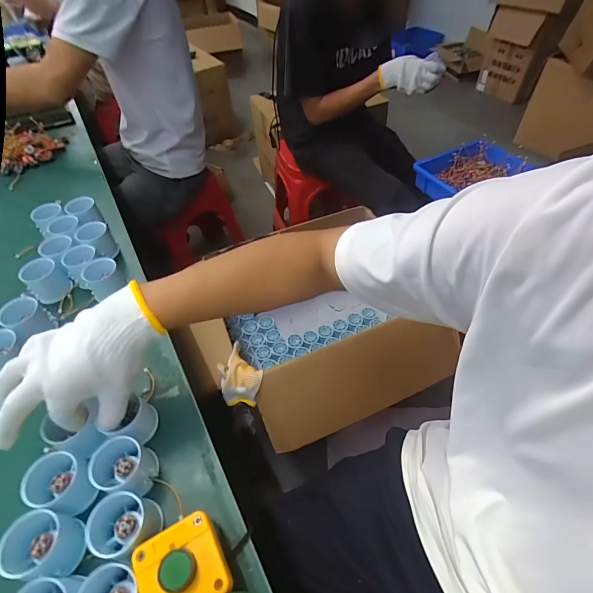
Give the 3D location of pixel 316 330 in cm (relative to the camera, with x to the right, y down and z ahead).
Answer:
(6.9, 11.8, 120.9)

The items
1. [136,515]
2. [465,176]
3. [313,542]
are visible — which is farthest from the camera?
[465,176]

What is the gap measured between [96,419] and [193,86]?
1034mm

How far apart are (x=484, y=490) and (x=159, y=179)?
3.846ft

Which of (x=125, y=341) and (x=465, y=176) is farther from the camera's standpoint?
(x=465, y=176)

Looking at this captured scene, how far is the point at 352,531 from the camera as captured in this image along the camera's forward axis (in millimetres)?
504

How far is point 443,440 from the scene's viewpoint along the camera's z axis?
1.612ft

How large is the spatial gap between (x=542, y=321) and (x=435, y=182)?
3.477 ft

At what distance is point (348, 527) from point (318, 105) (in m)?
1.08

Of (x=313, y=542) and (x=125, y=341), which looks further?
(x=313, y=542)

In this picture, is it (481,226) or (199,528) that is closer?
(481,226)

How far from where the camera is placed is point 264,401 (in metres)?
0.80

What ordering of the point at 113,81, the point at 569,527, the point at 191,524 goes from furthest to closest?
the point at 113,81
the point at 191,524
the point at 569,527

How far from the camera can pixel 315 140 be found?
4.104 feet

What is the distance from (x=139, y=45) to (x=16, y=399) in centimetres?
95.6

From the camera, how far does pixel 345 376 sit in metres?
0.79

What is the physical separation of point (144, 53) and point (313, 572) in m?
1.21

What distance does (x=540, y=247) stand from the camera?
0.20 meters

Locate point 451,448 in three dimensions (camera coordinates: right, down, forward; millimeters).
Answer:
(174, 171, 390)

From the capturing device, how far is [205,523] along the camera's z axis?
31.1 cm

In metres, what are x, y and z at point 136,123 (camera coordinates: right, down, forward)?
(-0.503, -0.544, 1.088)

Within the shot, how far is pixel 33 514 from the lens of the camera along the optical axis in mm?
329

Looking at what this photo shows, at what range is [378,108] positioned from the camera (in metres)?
1.73
